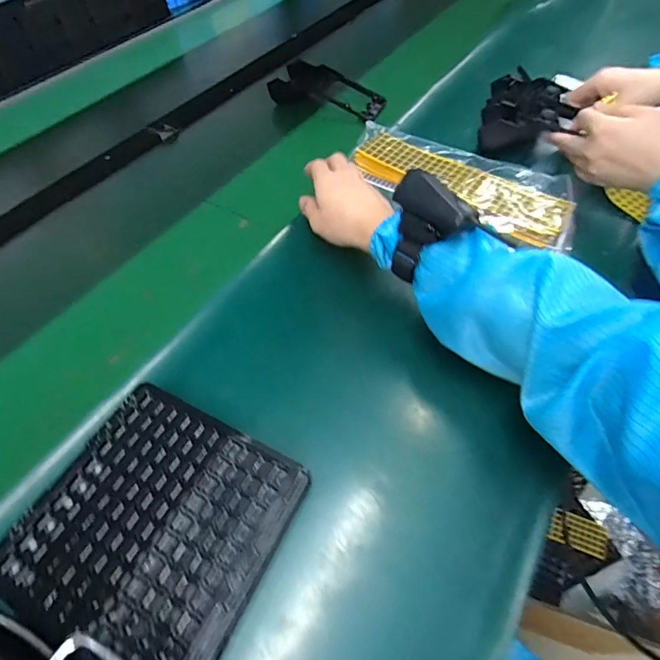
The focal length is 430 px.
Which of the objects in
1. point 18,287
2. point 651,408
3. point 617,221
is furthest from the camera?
point 18,287

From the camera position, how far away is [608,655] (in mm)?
807

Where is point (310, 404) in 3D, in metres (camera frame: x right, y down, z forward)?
(-0.018, 0.069, 0.394)

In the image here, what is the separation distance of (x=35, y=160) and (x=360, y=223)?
3.071 feet

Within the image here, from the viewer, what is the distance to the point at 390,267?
1.265 feet

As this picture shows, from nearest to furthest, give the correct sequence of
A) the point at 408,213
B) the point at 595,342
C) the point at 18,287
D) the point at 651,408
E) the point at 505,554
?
the point at 651,408 < the point at 595,342 < the point at 505,554 < the point at 408,213 < the point at 18,287

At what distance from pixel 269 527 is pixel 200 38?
1.194 m

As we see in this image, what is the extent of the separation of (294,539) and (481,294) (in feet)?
0.811

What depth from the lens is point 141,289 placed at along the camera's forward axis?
0.502 meters

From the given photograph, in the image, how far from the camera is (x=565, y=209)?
49.0cm

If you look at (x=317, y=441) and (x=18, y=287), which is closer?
(x=317, y=441)

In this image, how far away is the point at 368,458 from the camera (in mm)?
383

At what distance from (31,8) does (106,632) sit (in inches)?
38.89

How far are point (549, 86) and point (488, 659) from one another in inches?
27.14

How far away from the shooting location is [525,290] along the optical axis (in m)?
0.301

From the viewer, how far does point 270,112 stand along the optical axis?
2.418 ft

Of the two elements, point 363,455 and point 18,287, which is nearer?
point 363,455

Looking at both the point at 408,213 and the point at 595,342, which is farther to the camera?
the point at 408,213

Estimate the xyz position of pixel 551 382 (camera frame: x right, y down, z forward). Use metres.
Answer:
(0.152, 0.036, 0.293)

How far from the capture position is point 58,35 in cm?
81.9

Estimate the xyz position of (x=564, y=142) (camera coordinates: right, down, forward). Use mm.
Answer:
(276, -220, 502)

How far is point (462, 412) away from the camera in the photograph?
0.374 meters

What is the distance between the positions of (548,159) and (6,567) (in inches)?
26.56
